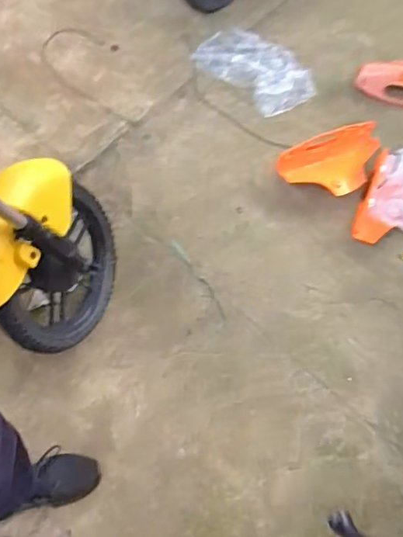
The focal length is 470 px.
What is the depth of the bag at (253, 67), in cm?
152.1
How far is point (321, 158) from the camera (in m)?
1.284
